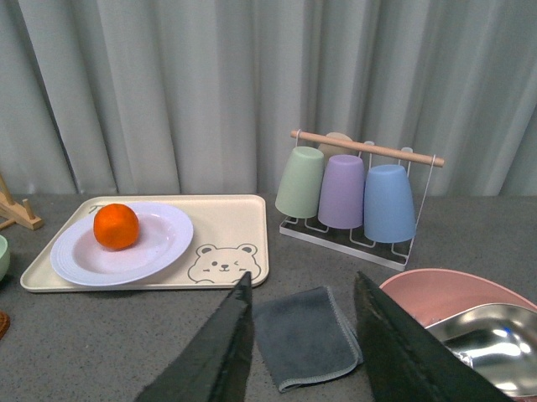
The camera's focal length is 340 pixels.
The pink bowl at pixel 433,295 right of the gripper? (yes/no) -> Yes.
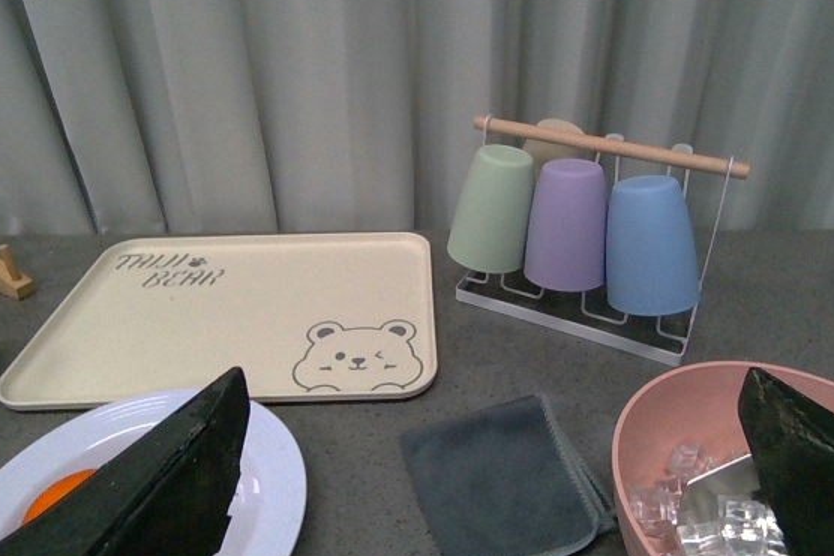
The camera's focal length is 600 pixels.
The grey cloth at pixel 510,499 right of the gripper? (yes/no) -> Yes.
